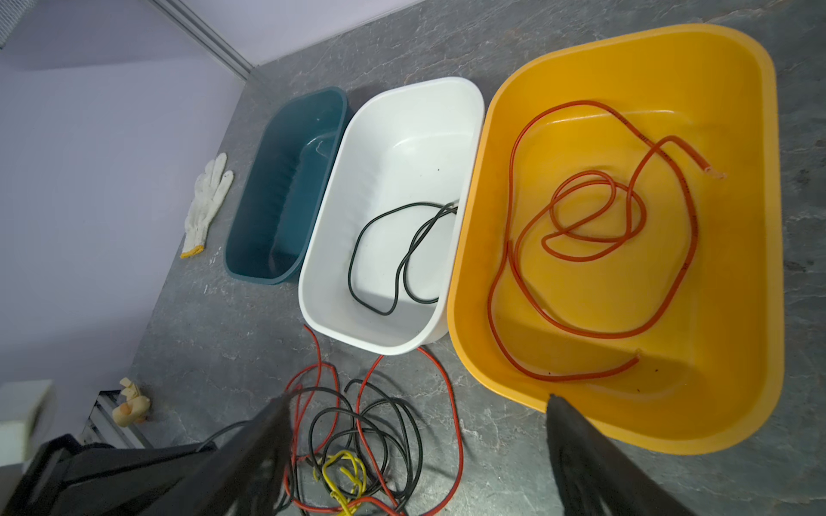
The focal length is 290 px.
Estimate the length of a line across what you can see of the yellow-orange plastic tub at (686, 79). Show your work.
True size ~ 24.4 cm
Edges: (611, 39), (617, 438)
Size in the image = sqrt((617 - 611)**2 + (438 - 39)**2) = 399 px
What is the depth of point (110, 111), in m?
0.542
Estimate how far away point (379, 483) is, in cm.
25.8
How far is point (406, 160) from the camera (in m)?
0.357
